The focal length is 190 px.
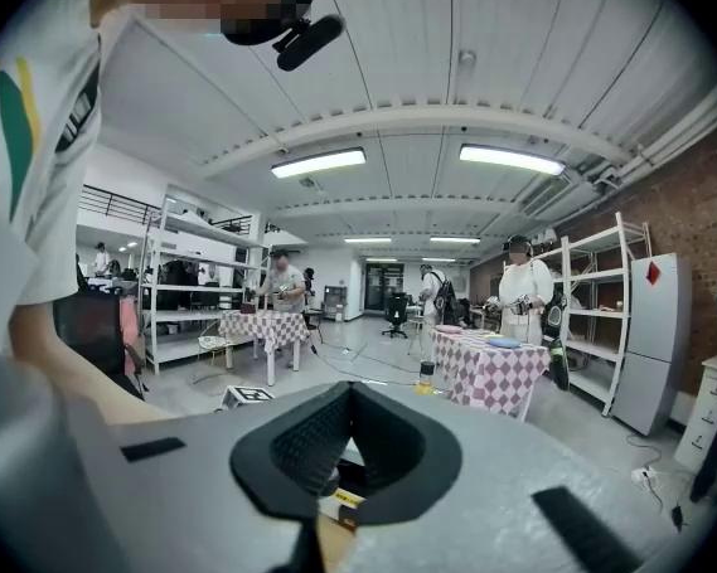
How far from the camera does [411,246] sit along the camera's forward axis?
5675 mm

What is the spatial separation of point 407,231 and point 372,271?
1.718m

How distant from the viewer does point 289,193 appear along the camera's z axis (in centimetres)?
343.7

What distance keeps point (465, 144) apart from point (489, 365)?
1964 mm

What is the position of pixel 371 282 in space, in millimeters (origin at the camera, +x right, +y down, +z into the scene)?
(414, -126, 6196)

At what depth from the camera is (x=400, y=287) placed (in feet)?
19.664

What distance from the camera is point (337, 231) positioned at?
17.956 feet

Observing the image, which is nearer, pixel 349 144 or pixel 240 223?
pixel 349 144

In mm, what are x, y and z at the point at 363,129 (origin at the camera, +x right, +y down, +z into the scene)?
(65, -1635, 1646)

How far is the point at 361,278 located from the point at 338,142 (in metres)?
4.493

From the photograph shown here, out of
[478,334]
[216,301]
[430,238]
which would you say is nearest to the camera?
[478,334]

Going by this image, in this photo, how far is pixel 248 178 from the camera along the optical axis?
2.789 meters

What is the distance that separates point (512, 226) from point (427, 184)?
8.594ft

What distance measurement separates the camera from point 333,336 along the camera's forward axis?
13.962ft

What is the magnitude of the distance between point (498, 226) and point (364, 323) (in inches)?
185.29

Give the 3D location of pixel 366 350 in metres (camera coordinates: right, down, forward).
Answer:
(0.147, 1.211, 3.465)

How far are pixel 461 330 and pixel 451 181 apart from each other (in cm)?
243.5

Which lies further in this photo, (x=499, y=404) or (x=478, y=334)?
(x=478, y=334)

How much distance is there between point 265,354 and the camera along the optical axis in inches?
106.86

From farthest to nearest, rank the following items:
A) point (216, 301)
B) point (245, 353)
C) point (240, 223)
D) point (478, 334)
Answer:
1. point (240, 223)
2. point (216, 301)
3. point (245, 353)
4. point (478, 334)

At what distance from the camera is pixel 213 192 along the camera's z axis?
310.9 cm

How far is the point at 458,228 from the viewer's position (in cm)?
462.4

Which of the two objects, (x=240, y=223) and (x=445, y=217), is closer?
(x=445, y=217)
